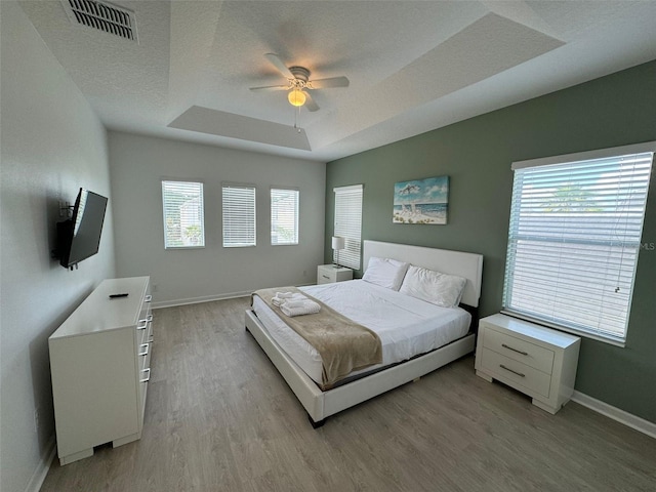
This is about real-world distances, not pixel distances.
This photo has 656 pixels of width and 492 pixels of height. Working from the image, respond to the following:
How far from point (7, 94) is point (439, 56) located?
9.73 feet

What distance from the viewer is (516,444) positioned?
1.91m

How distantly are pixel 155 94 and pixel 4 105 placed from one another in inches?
63.6

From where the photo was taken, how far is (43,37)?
6.05 feet

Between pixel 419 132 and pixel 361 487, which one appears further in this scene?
pixel 419 132

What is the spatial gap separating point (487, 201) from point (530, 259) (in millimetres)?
776

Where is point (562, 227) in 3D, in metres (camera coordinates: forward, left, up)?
(2.52, -2.23, 0.18)

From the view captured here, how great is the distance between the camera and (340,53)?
7.64 ft

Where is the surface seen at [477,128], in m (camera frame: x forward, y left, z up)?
(3.12, -1.76, 1.39)

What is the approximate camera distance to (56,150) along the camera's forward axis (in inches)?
79.7

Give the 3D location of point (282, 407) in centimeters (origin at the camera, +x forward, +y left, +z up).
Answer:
(222, 38, -136)

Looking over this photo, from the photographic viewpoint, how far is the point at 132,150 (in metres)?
4.01

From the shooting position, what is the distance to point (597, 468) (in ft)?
5.70

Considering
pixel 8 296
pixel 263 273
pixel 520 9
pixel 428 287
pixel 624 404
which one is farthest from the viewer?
pixel 263 273

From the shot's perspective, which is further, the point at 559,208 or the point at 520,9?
the point at 559,208

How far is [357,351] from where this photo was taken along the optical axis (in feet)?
7.01

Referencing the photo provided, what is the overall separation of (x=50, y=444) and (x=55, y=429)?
0.41 ft

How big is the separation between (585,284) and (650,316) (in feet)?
1.40

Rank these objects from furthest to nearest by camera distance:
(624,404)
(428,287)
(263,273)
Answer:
(263,273) → (428,287) → (624,404)

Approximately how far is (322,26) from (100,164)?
3216 mm

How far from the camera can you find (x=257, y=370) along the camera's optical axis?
2.74 m

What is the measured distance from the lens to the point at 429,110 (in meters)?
2.96

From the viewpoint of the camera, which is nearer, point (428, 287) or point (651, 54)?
point (651, 54)
